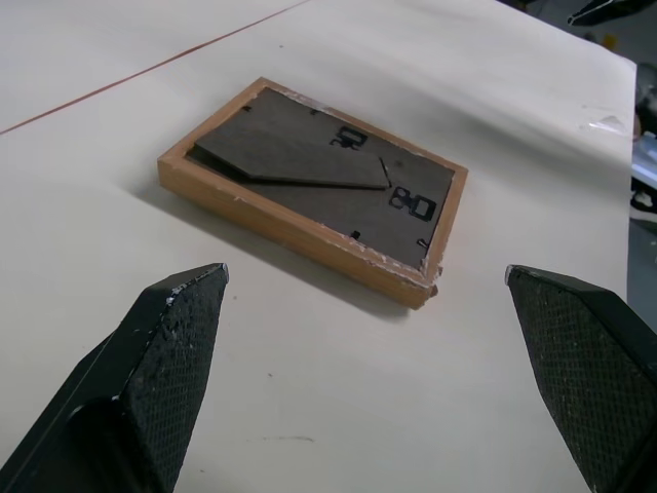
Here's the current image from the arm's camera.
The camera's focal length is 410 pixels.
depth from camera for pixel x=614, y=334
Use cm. 6.5
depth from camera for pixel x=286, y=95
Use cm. 28.3
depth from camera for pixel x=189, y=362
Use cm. 7.6
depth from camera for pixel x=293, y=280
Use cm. 21.6
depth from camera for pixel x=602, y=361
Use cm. 6.7
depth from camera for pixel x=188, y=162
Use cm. 21.3
